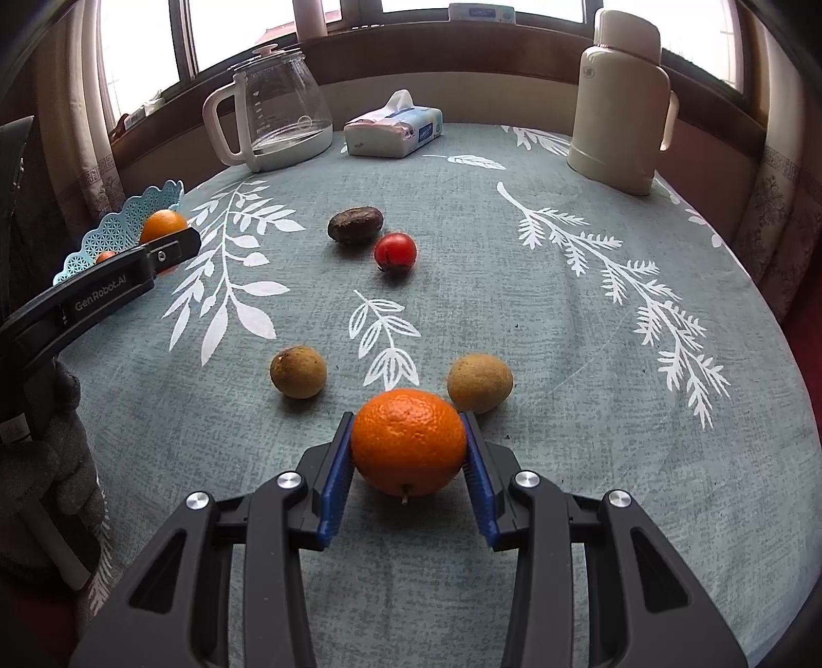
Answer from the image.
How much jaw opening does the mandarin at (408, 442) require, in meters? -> Around 0.037 m across.
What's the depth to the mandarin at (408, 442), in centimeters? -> Estimated at 8.9 cm.
